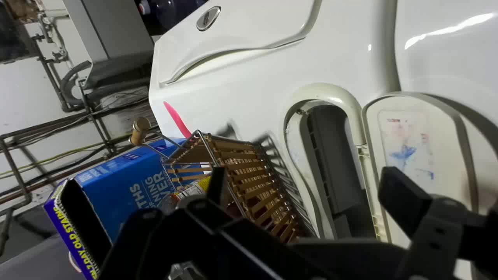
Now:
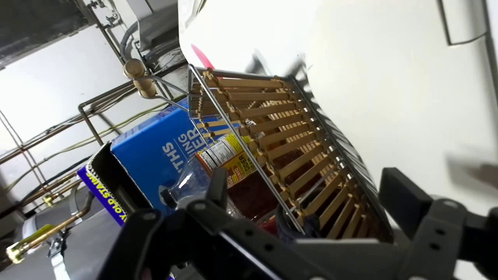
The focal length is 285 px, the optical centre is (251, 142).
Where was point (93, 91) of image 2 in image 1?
[19, 123]
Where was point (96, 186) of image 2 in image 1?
[61, 220]
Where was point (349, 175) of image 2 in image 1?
[292, 216]
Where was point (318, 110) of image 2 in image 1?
[275, 167]
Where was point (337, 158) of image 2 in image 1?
[285, 203]
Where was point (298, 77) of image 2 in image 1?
[263, 144]
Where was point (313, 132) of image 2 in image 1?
[271, 183]
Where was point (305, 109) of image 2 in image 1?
[265, 167]
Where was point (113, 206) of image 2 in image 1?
[73, 241]
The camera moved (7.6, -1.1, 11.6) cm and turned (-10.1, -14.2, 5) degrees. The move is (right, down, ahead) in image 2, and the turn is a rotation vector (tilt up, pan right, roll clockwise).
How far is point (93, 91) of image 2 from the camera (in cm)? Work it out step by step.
Match in image 1: (19, 123)
Lens distortion: small
Without the rotation = (19, 123) rotated by (10.1, 14.2, -5) degrees = (113, 93)
Parallax in x = 113 - 93 = 20 px
Pixels from centre = 113 - 251 = -138 px
Depth = (focal length × move right - pixels from centre × move ahead) / parallax = (285 × 7.6 - (-138) × 11.6) / 20 = (2166 - (-1600.8)) / 20 = 3766.8 / 20 = 188.3 cm
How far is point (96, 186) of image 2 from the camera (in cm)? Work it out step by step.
Match in image 1: (61, 220)
Lens distortion: small
Without the rotation = (61, 220) rotated by (10.1, 14.2, -5) degrees = (159, 173)
Parallax in x = 159 - 96 = 63 px
Pixels from centre = 159 - 251 = -92 px
Depth = (focal length × move right - pixels from centre × move ahead) / parallax = (285 × 7.6 - (-92) × 11.6) / 63 = (2166 - (-1067.2)) / 63 = 3233.2 / 63 = 51.3 cm
